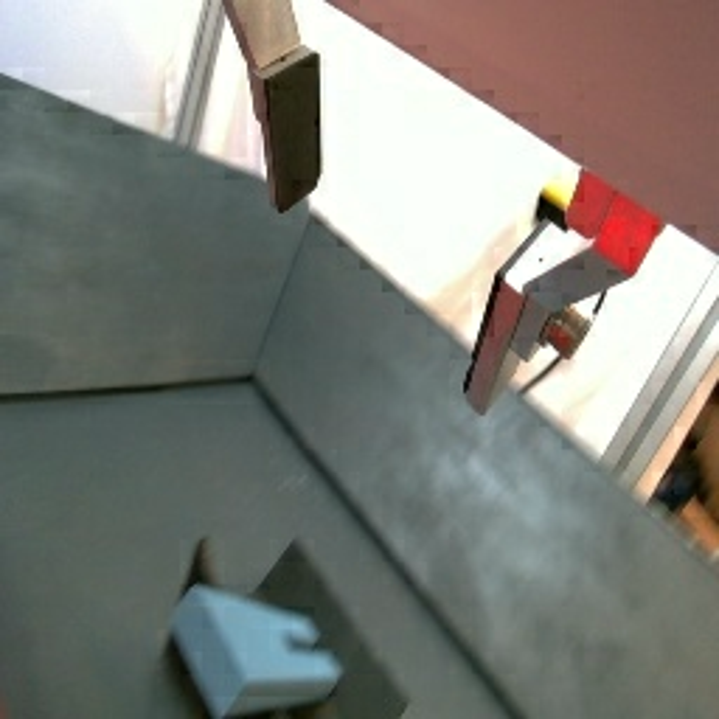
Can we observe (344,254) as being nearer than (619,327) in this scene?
No

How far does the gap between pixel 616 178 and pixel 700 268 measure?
53.9 cm

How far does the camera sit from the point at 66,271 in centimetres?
38.9

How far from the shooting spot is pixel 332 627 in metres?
0.314

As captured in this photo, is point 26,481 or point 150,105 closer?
point 26,481

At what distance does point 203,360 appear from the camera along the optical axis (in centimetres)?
49.4

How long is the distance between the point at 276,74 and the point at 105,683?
26.3 centimetres

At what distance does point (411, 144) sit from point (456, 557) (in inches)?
18.78

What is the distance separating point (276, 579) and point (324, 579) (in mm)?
37

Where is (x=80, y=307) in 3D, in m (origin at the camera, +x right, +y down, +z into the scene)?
(-0.246, -0.038, 0.396)

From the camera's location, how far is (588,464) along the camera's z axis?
1.484 feet

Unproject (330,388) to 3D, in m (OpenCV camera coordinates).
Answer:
(-0.025, 0.024, 0.525)

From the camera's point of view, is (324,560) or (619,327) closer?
(324,560)

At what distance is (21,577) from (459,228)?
0.570 m

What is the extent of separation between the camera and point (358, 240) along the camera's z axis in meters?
0.730

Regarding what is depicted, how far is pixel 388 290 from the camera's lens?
0.578 metres

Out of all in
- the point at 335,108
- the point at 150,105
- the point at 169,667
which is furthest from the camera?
the point at 150,105

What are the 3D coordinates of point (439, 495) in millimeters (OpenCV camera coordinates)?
(92, 103, 455)

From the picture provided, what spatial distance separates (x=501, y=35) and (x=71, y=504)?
0.356 meters

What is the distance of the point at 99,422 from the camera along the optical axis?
0.385m

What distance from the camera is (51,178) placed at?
1.271 feet

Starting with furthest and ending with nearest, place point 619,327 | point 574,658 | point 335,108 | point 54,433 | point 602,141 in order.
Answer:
point 335,108
point 619,327
point 574,658
point 54,433
point 602,141

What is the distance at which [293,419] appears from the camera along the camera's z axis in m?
0.514
